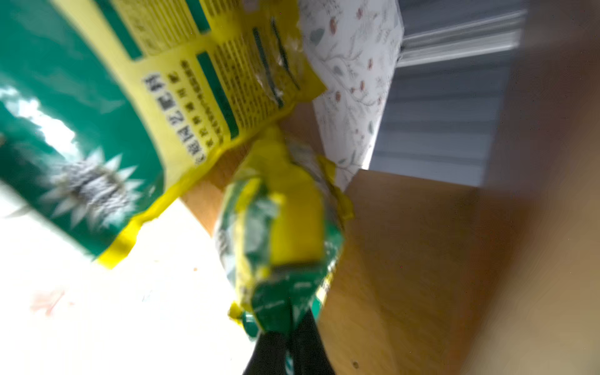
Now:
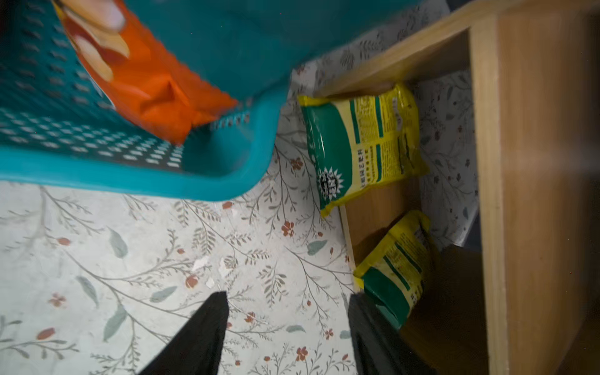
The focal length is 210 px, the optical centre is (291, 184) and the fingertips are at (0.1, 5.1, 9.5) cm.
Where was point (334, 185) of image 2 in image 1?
[113, 190]
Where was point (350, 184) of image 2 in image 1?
[163, 168]
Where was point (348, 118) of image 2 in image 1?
out of view
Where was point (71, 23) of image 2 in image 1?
out of view
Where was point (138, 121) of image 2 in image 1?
out of view
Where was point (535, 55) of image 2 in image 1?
out of view
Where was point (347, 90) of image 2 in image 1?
out of view
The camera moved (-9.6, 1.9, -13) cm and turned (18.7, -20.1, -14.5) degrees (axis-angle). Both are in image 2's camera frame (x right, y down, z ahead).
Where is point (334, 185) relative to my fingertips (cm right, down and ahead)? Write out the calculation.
Same point in image 1: (113, 190)
Lens distortion: small
Corrected for the turn = (113, 190) rotated by (-18.7, 20.1, 14.5) degrees = (206, 223)
Shift in x = 206 - 334 = -128 px
Pixels from centre = 206 - 291 = -85 px
Depth = (focal length * move right - pixels from centre * move ahead) / shift = (210 * (-9.6) - (-85) * (-13)) / (-128) = (-2016 - 1105) / (-128) = -3121 / (-128) = 24.4 cm
Right of the camera = (x - centre x) * depth / focal length = (334 - 291) * 24.4 / 210 = 5.0 cm
Down from the camera = (y - centre y) * depth / focal length = (185 - 184) * 24.4 / 210 = 0.1 cm
Offset = (right, down, depth) - fingertips = (5.0, 0.1, 24.4) - (0.1, 5.1, 9.5) = (4.9, -5.0, 14.9) cm
Is that point where the fingertips would close? no
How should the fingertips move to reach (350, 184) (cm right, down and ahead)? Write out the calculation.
Same point in image 1: (163, 168)
Lens distortion: small
Corrected for the turn = (163, 168) rotated by (-18.7, 20.1, 14.5) degrees = (247, 216)
Shift in x = 247 - 350 = -103 px
Pixels from centre = 247 - 291 = -44 px
Depth = (focal length * move right - pixels from centre * move ahead) / shift = (210 * (-9.6) - (-44) * (-13)) / (-103) = (-2016 - 572) / (-103) = -2588 / (-103) = 25.1 cm
Right of the camera = (x - centre x) * depth / focal length = (350 - 291) * 25.1 / 210 = 7.1 cm
Down from the camera = (y - centre y) * depth / focal length = (184 - 184) * 25.1 / 210 = 0.0 cm
Offset = (right, down, depth) - fingertips = (7.1, 0.0, 25.1) - (0.1, 5.1, 9.5) = (7.0, -5.1, 15.6) cm
Is that point where the fingertips would close? no
